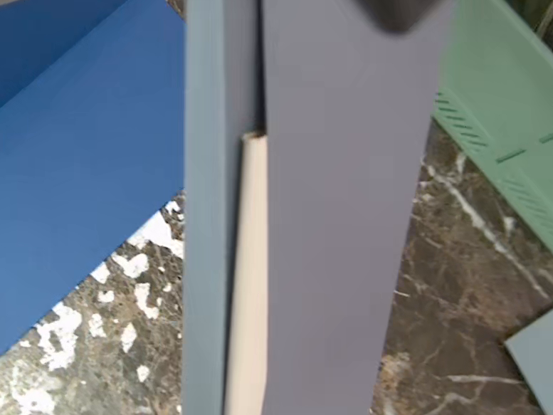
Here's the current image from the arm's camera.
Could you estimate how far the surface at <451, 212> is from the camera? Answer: roughly 12.5 in
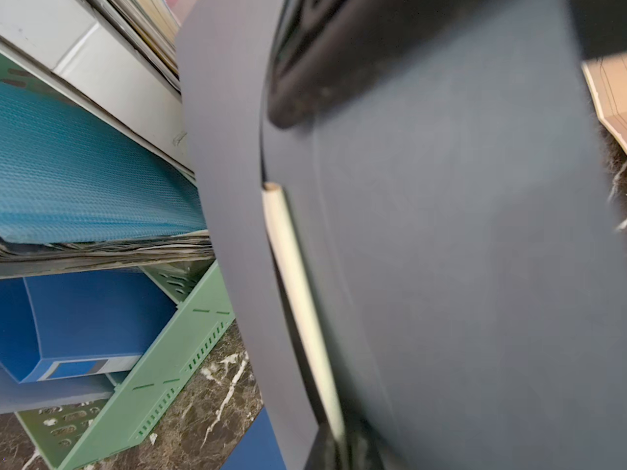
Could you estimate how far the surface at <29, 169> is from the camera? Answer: roughly 7.9 in
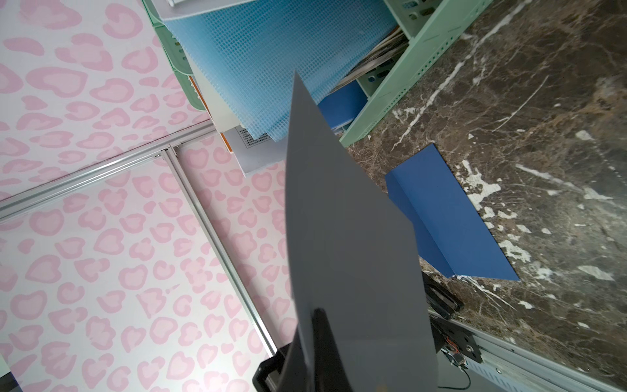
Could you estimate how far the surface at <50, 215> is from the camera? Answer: roughly 23.6 in
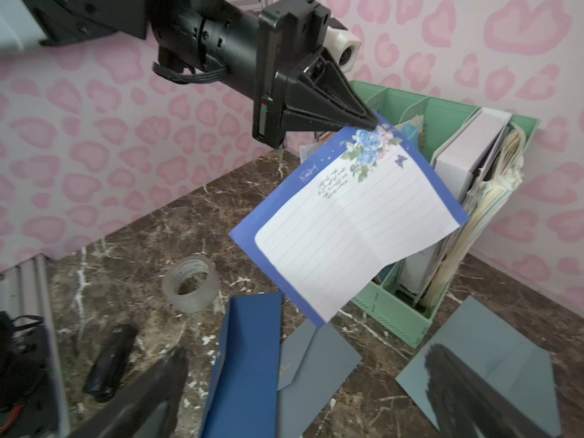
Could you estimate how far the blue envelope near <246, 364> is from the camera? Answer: roughly 16.2 in
